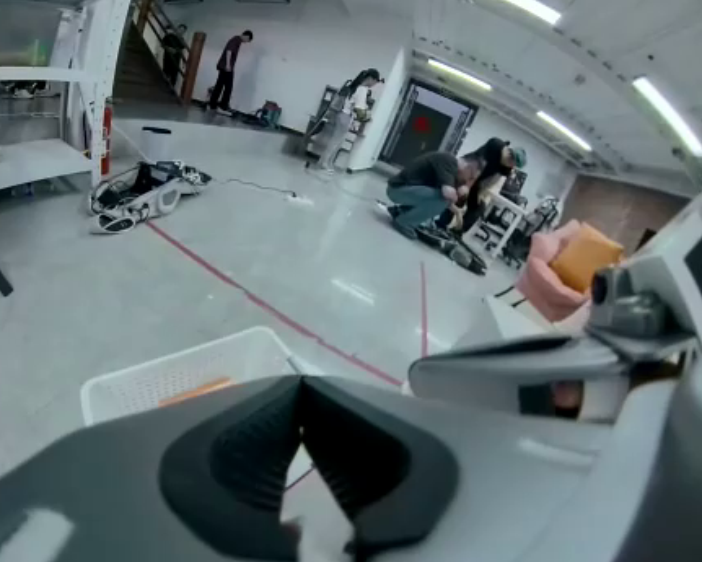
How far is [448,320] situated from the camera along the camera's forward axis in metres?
1.309

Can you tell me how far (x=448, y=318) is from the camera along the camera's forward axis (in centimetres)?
132.6

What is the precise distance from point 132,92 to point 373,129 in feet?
12.959

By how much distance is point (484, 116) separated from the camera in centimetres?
494.5

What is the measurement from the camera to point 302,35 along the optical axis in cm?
290.5

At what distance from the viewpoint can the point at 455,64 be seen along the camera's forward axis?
342.0cm

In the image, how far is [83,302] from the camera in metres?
0.442

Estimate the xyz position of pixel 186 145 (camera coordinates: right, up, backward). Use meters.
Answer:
(-1.416, 1.199, -1.653)

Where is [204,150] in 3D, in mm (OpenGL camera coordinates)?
(-1379, 1265, -1890)

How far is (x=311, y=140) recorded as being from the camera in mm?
3718

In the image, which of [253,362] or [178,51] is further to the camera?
[178,51]

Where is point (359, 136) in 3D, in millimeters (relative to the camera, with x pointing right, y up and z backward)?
(206, 2297, -3575)

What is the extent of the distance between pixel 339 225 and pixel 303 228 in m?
0.364

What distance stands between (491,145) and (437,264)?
1.420 meters

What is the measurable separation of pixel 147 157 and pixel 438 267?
225.5 cm

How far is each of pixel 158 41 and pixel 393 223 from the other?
5103 mm

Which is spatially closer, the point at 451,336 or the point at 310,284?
the point at 310,284

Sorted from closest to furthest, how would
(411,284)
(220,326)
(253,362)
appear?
1. (253,362)
2. (220,326)
3. (411,284)

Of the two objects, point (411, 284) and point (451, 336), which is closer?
point (451, 336)

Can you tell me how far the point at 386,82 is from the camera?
10.516 ft

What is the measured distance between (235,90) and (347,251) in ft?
14.564

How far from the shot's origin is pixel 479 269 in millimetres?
2218

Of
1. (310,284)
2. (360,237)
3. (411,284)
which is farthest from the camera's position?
(360,237)
